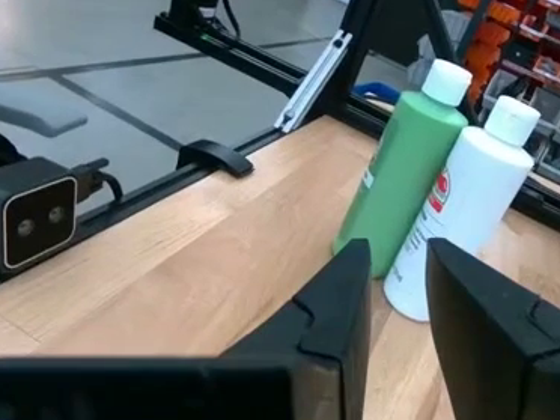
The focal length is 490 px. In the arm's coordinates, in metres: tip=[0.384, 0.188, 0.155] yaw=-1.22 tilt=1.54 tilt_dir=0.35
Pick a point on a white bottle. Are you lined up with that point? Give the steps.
White bottle: pixel (488, 166)
Going straight down, the gripper lands: below the image
Error right in the image ≈ 0.084 m
Error up in the image ≈ 0.176 m
Image right, in the arm's axes = (cos(yaw), sin(yaw)) = (cos(-1.22), sin(-1.22)) = (0.344, -0.939)
Image up, in the arm's axes = (-sin(yaw), cos(yaw)) = (0.939, 0.344)
Move = error right × image right + error up × image up = 0.084 × (0.344, -0.939) + 0.176 × (0.939, 0.344) = (0.194, -0.018) m
Target = tip + move = (0.384, 0.188) + (0.194, -0.018) = (0.578, 0.170) m
Length of the move = √(0.194² + (-0.018)²) = 0.195 m
Lined up (within 0.02 m)? 0.195 ≥ 0.02, so no
